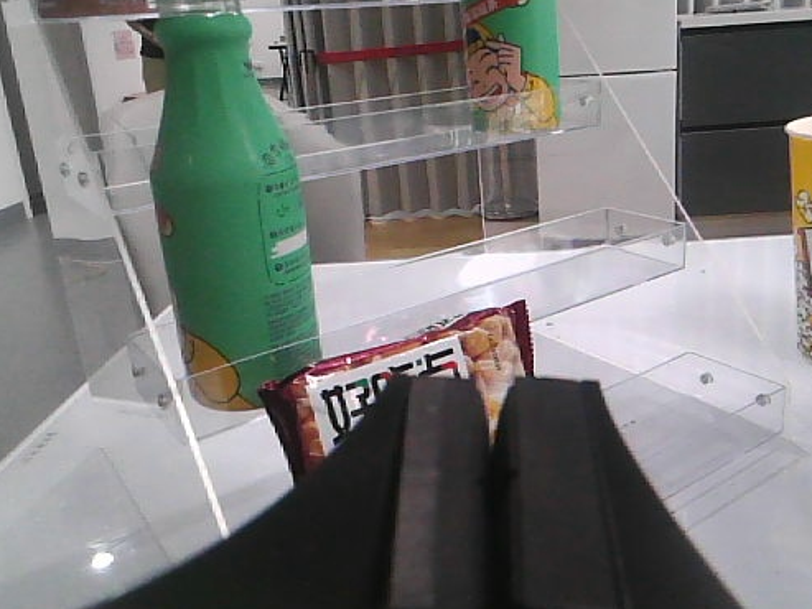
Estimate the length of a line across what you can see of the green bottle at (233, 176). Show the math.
Physical span ≈ 6.3 cm
Opposite edges: (153, 191), (297, 165)
Span in pixels = √((297 − 153)² + (191 − 165)²) = 146 px
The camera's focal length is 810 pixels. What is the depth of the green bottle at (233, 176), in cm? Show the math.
Depth = focal length × physical span ÷ span in pixels = 810 × 6.3 ÷ 146 = 35.0 cm
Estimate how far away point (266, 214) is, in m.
0.364
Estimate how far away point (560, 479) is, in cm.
8.5
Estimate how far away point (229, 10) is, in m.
0.352
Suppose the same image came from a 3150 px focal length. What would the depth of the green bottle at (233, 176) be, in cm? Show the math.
Depth = focal length × physical span ÷ span in pixels = 3150 × 6.3 ÷ 146 = 135.9 cm
